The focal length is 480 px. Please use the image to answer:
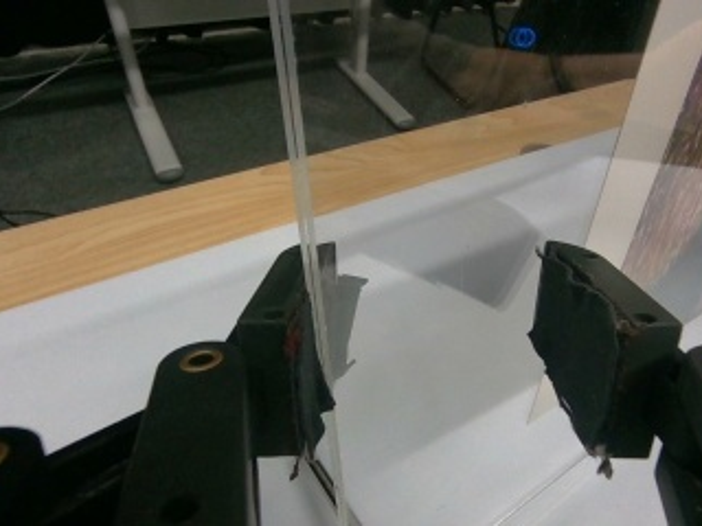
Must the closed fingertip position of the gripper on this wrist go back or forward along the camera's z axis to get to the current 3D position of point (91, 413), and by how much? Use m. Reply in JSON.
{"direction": "forward", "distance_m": 0.105}

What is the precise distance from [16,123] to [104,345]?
5.241 ft

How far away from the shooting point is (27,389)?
223 mm

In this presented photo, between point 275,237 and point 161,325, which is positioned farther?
point 275,237

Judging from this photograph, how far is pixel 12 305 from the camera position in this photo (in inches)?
10.84

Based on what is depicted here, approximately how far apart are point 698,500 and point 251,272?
243 millimetres

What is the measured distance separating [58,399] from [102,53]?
1897 mm

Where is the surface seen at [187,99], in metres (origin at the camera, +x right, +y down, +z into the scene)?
(-0.548, -0.553, 1.662)

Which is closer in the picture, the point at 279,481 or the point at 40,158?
the point at 279,481

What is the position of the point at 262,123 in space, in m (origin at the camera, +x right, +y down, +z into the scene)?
(-0.285, -0.455, 1.585)

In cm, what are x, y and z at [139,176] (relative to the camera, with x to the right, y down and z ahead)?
(-57.4, -23.7, 135.4)

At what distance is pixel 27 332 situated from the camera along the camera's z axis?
24.3 centimetres

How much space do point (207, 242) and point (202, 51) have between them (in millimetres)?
1779

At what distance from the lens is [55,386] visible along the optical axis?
22.4cm

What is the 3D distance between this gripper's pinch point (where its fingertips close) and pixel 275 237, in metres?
0.198

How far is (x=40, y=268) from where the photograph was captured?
29.5 centimetres

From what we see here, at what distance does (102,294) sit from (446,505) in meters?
0.200

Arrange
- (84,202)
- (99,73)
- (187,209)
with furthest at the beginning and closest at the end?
(99,73)
(84,202)
(187,209)

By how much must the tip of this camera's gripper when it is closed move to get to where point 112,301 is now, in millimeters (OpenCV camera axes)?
(-143, 18, 148)

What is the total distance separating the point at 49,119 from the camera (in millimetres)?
1528

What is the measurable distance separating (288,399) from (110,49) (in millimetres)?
2048

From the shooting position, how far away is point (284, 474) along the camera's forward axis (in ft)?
0.655

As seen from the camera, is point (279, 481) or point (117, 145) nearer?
point (279, 481)

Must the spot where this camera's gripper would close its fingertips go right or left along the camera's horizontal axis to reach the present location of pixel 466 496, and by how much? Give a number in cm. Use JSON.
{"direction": "right", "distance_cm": 2.8}

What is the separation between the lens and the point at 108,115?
156.0cm

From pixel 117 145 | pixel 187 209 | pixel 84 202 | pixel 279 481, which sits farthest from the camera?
pixel 117 145

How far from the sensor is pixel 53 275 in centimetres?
29.2
